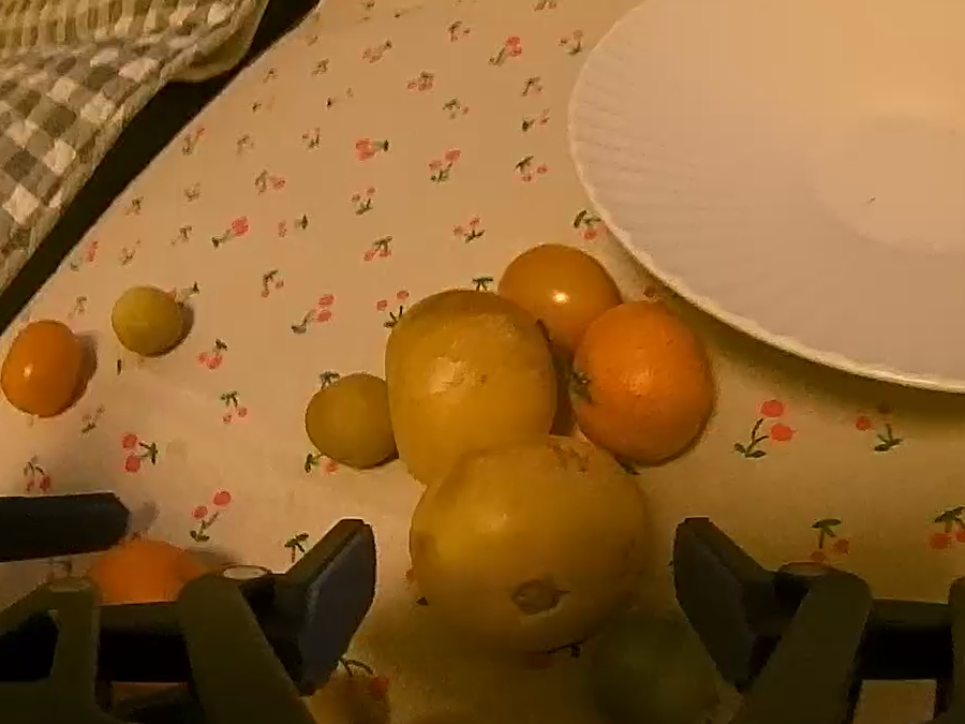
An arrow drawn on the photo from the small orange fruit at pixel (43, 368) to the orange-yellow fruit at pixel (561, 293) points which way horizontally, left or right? Right
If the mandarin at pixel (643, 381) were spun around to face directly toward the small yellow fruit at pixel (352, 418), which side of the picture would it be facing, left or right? Left
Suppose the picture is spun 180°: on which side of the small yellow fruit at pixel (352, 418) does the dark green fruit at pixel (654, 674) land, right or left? Left
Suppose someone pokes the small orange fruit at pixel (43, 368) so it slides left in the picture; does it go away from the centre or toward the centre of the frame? Away from the centre
